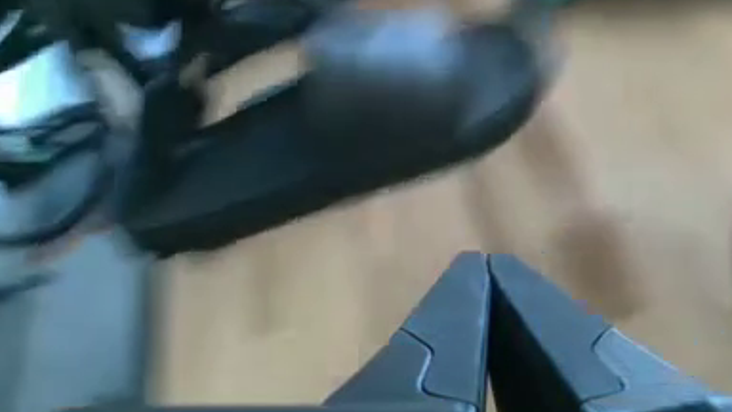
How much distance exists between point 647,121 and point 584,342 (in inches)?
16.56

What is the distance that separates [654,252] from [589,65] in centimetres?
17.4

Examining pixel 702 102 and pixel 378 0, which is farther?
pixel 378 0

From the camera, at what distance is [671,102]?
43.4 cm

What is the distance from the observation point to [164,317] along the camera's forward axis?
0.607 metres

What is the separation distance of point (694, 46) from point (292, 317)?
387 millimetres

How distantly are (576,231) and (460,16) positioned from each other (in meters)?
0.267

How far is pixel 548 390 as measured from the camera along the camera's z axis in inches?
2.64

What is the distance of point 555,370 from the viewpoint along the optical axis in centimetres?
6.4

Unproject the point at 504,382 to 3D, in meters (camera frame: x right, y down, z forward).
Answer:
(0.020, 0.025, 0.087)

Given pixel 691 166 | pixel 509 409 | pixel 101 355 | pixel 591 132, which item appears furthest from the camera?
pixel 101 355

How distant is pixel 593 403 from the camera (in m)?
0.057

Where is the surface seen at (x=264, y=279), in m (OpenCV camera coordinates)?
(-0.088, 0.064, 0.564)

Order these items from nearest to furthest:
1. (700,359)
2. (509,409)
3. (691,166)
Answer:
(509,409) < (700,359) < (691,166)

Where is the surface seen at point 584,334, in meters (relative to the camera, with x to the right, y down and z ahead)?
(0.026, 0.015, 0.071)

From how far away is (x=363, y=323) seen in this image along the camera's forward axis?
488 mm

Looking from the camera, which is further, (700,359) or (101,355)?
(101,355)

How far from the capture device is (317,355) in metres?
0.496

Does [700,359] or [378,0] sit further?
[378,0]

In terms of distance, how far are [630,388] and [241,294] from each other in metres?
0.531

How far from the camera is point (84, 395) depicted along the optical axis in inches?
23.83

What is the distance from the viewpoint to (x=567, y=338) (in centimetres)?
7.1

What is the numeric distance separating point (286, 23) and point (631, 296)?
274 mm
